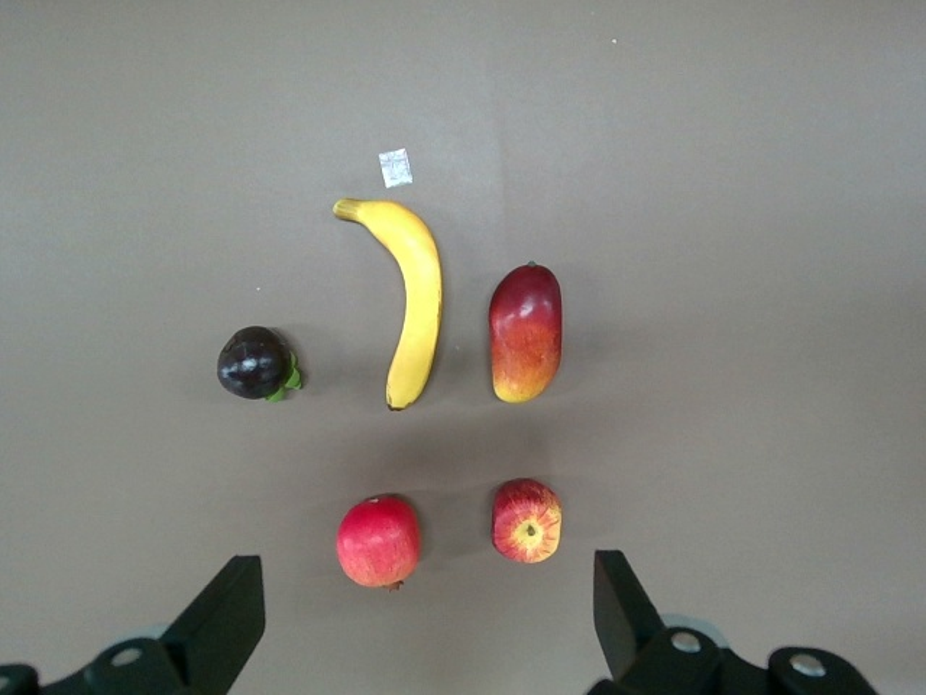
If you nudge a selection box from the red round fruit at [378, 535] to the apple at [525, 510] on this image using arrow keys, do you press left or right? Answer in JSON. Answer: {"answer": "right"}
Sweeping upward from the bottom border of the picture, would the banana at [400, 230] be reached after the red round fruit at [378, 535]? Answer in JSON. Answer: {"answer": "yes"}
